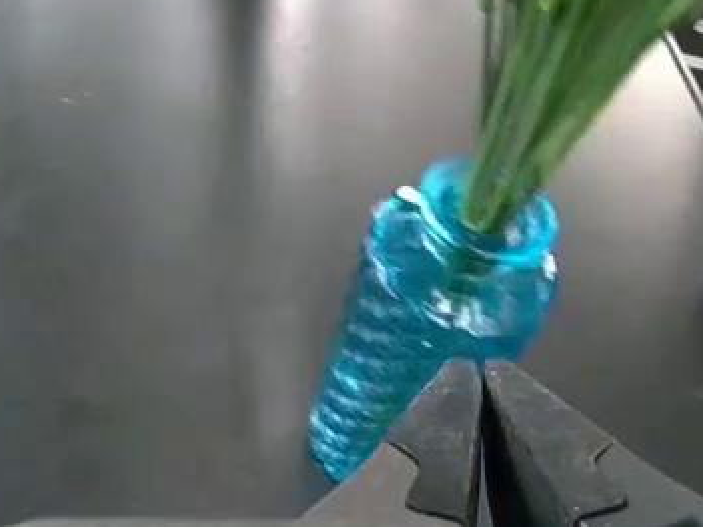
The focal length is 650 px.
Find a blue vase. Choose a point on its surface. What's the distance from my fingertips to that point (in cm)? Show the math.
Where the fingertips would meet: pixel (485, 393), depth ~ 11.0 cm
Blue vase: pixel (453, 285), depth ~ 15.6 cm
Forward = object depth - fingertip depth = 15.6 - 11.0 = 4.6 cm
Right of the fingertips ~ -0.3 cm
Down from the fingertips ~ -1.8 cm
Straight-line distance = sqrt(forward**2 + right**2 + down**2) = sqrt(4.6**2 + (-0.3)**2 + (-1.8)**2) = 4.9 cm
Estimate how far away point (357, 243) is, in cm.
31.9
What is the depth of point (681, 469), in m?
0.291
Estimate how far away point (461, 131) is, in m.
0.394
